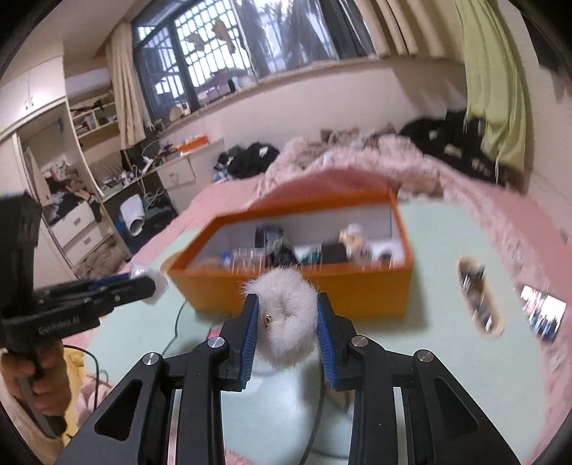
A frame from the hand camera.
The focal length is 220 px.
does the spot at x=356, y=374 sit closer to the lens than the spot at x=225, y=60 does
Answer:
yes
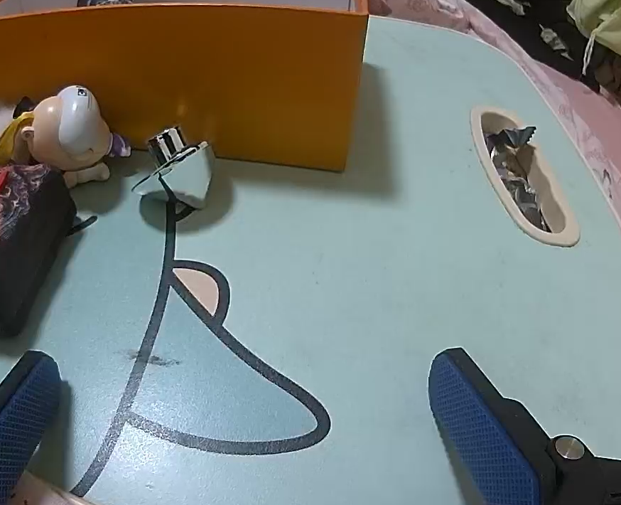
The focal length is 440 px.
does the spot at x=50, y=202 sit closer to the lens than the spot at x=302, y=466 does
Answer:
no
